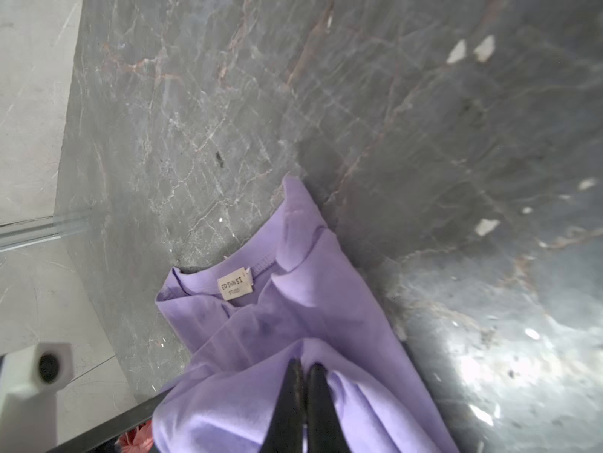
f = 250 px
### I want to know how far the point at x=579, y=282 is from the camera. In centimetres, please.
7.5 centimetres

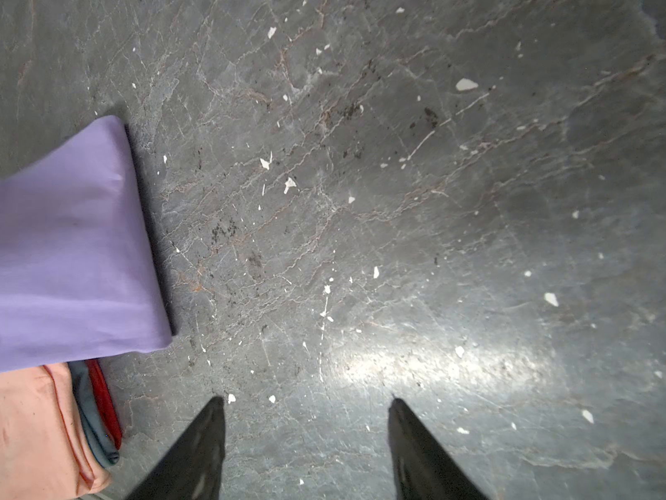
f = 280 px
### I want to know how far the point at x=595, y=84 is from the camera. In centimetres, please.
12.6 centimetres

